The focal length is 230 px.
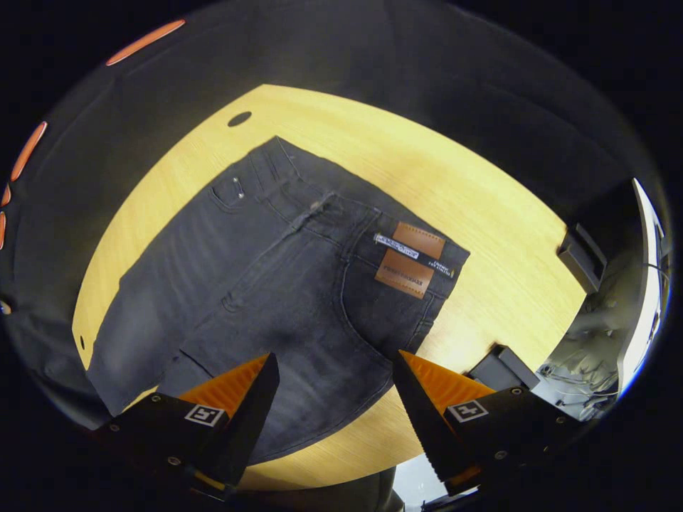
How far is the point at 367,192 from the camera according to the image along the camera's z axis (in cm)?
22.7

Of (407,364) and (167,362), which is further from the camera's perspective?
(167,362)

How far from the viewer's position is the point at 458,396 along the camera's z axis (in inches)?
2.97

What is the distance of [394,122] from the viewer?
0.261 m

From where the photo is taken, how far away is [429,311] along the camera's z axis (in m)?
0.176

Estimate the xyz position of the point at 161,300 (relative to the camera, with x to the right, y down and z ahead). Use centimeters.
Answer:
(-23.8, 6.6, 23.0)

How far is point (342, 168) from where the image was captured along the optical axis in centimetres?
24.6

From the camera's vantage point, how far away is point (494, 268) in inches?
7.05

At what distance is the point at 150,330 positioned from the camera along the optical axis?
0.710 ft

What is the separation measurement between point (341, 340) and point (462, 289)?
117 mm

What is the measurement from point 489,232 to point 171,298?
0.372 m

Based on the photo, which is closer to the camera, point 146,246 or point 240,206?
point 240,206

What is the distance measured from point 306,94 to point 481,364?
1.766ft

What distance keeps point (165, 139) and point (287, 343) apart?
1.889 feet

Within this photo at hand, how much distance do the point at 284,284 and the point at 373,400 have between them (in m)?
0.144

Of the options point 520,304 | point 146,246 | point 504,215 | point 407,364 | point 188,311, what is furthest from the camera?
point 146,246

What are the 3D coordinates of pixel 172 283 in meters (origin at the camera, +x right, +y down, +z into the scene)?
(-0.218, 0.039, 0.236)

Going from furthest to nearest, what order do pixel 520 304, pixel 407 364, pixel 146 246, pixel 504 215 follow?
pixel 146 246
pixel 504 215
pixel 520 304
pixel 407 364

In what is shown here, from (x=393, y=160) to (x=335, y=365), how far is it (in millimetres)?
246

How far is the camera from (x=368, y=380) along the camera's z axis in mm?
162

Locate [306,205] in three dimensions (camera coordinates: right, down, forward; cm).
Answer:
(-3.6, -6.0, 23.3)

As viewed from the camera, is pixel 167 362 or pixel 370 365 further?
pixel 167 362

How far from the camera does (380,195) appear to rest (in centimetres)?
22.3
